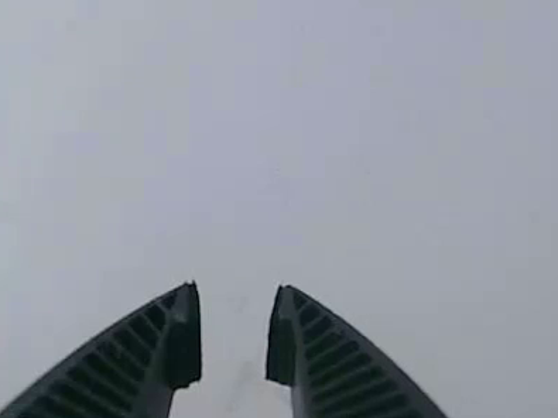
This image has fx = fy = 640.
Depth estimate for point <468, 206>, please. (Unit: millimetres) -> It's roughly 361 millimetres from the lens.
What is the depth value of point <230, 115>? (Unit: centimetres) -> The depth is 40.3 centimetres.
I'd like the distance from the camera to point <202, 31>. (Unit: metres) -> Estimated at 0.404 metres.
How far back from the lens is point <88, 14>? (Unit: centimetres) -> 43.2 centimetres.
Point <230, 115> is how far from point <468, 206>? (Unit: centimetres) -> About 15.4 centimetres.
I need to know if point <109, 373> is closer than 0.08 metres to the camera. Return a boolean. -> False
